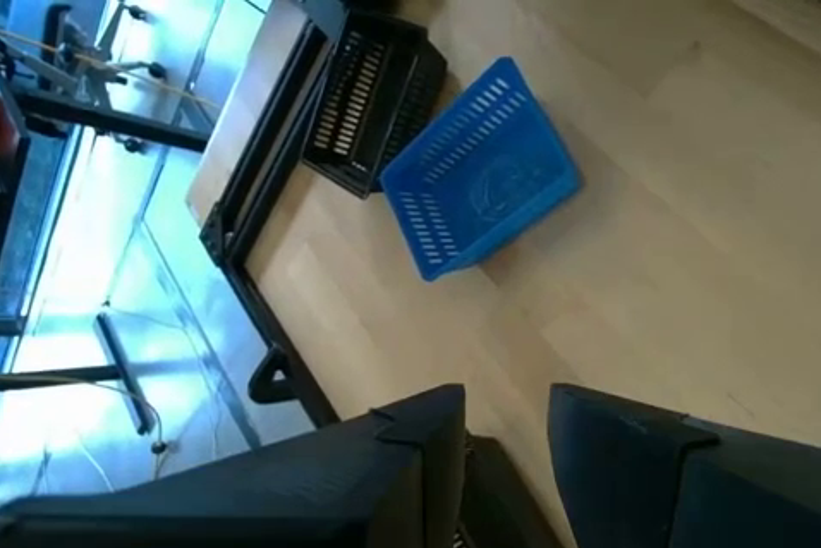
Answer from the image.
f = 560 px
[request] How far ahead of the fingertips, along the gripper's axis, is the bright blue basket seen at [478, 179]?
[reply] 42.2 centimeters.
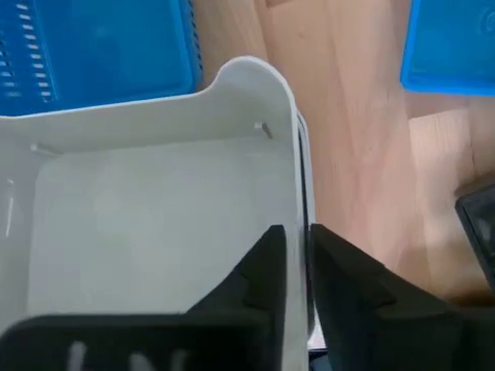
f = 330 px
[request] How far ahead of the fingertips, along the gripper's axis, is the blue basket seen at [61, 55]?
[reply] 22.8 centimeters.
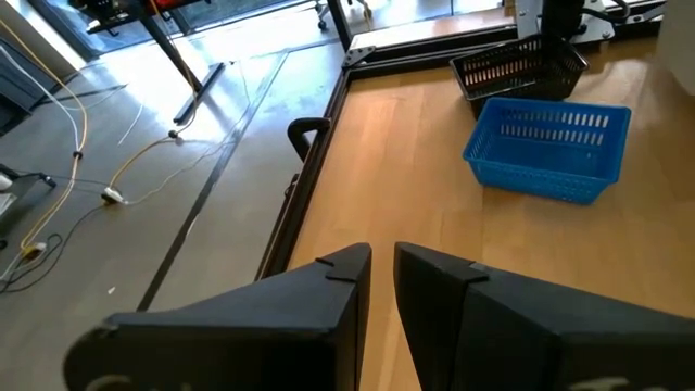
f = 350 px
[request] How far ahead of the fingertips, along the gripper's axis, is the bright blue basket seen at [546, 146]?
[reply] 37.1 centimeters.
